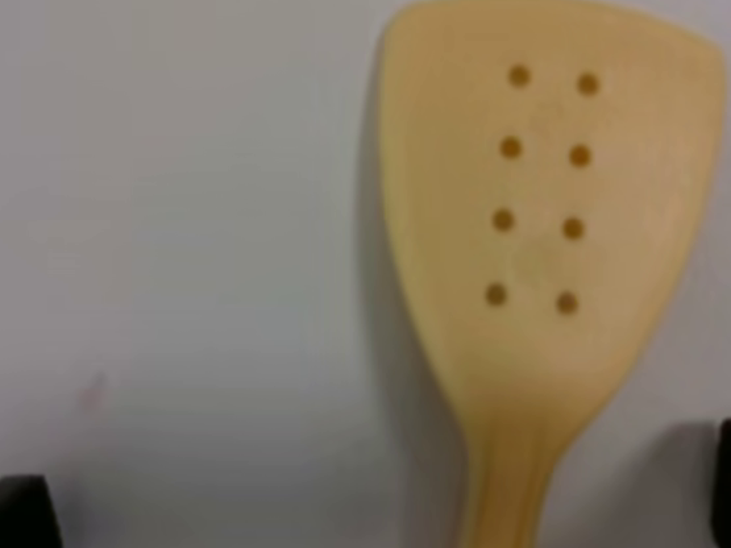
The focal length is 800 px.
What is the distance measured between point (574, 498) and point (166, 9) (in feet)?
0.348

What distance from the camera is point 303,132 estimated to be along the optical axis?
13.2 cm

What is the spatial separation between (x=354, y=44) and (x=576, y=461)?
7.9 centimetres

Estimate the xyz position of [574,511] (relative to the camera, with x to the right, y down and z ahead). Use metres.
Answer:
(0.036, 0.041, 0.136)

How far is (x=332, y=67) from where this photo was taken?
13.2cm

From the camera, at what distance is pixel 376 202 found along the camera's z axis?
0.131 metres

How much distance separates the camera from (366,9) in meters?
0.131

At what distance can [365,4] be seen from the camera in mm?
131

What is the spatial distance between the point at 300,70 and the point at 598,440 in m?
0.079

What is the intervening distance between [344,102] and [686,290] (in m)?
0.065

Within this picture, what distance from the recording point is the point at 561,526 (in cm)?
13.6

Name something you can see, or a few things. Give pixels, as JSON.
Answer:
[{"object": "blade", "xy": [551, 192]}]

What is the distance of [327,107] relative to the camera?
13.2 cm

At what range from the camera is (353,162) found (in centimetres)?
13.1

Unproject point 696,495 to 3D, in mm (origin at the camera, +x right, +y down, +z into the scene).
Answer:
(56, 38, 134)
